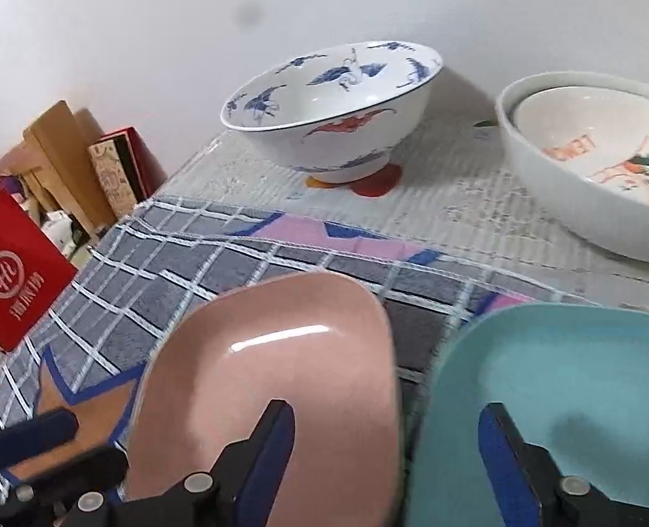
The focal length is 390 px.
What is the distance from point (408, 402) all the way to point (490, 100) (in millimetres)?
297

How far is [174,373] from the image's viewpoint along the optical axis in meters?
0.202

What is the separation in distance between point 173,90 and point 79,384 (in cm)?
46.5

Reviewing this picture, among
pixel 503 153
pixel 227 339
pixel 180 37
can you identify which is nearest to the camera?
pixel 227 339

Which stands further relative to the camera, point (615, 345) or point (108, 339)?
point (108, 339)

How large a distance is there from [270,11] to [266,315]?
355 mm

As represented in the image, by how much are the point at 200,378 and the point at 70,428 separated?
8.2 centimetres

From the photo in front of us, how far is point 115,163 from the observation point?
0.648 m

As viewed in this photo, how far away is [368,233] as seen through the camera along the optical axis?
24.8 centimetres

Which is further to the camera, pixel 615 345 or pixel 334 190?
pixel 334 190

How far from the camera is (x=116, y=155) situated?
0.632 meters

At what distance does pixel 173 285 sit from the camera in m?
0.262

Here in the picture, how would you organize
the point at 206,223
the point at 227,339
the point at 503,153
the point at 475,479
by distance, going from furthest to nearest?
the point at 206,223
the point at 503,153
the point at 227,339
the point at 475,479

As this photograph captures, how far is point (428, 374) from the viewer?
17.0cm

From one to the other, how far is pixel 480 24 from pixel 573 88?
4.01 inches

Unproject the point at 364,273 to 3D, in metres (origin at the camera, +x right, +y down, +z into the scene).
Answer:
(0.022, 0.006, 0.216)

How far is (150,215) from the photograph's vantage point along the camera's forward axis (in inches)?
14.66

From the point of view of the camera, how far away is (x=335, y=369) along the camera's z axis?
17.4cm

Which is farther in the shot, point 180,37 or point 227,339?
point 180,37

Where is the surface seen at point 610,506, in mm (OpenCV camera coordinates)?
(58, 49, 51)

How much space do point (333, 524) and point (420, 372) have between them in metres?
0.082

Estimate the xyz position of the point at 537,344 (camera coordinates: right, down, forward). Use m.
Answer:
(0.099, 0.036, 0.158)

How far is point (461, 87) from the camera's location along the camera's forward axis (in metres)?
0.329
